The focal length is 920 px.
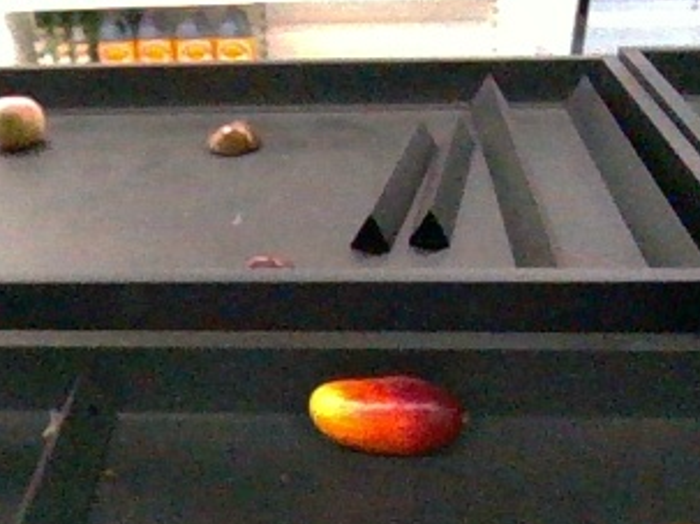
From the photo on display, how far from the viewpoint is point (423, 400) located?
744mm

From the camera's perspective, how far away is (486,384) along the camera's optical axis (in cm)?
78.6

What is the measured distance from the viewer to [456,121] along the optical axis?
1.482 meters

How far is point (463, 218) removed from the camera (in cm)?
114.4

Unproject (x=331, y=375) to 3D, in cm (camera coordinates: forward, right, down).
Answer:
(78.1, -1.6, 9.7)

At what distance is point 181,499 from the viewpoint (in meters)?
0.695

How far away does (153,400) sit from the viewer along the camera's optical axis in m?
0.795

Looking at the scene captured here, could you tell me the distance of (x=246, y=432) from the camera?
2.533 ft

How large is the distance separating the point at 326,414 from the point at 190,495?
0.427 ft

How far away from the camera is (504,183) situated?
1.196 m

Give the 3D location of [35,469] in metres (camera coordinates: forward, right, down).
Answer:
(0.656, -0.233, 0.153)

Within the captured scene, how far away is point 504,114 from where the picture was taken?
54.28 inches

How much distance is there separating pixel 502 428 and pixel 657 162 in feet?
1.827

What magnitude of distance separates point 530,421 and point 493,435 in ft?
0.132

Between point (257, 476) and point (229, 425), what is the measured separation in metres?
0.074

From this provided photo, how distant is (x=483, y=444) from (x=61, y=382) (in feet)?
1.210

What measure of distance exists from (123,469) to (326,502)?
171mm

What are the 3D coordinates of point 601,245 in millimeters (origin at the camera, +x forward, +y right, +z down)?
(1101, 292, -16)
